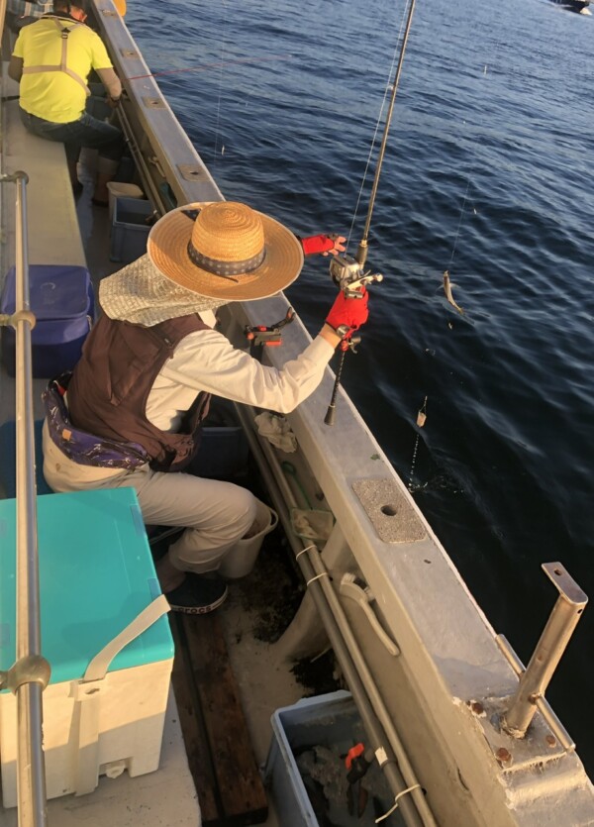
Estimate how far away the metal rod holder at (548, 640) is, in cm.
148.6
